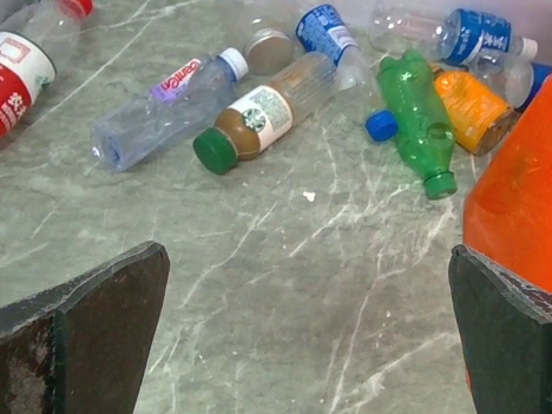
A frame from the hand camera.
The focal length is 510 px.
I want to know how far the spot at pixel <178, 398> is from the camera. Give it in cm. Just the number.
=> 39.7
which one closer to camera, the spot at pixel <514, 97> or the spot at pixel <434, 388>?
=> spot at pixel <434, 388>
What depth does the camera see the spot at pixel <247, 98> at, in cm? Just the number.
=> 49.2
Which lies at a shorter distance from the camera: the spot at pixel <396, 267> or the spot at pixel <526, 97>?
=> spot at pixel <396, 267>
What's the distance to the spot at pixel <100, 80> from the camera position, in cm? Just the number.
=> 54.3
